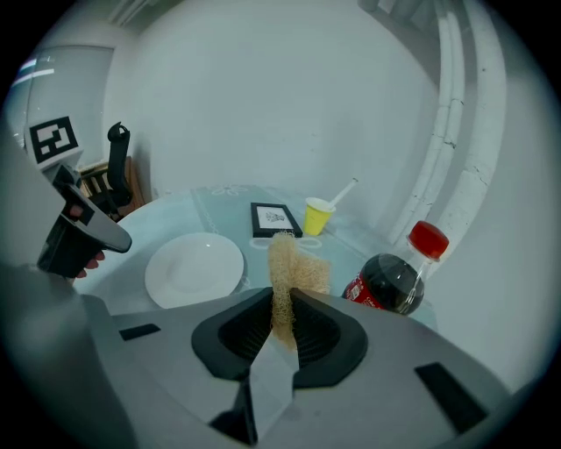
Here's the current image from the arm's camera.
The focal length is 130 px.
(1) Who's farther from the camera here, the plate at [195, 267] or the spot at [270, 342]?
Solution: The plate at [195, 267] is the more distant one.
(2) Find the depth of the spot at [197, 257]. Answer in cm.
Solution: That's 19.6 centimeters.
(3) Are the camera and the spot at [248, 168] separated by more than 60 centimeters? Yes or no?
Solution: Yes
